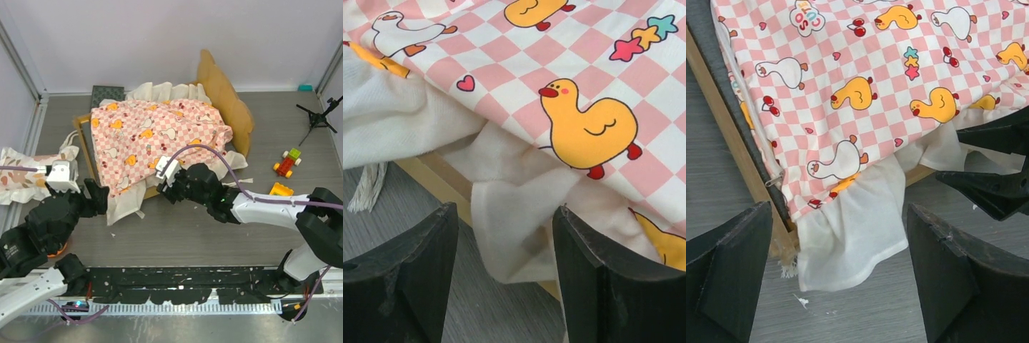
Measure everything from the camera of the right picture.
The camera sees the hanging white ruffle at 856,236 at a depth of 27.5 centimeters.
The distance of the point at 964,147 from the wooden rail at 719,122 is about 26.2 centimeters.
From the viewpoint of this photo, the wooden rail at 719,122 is 30.5 centimeters away.
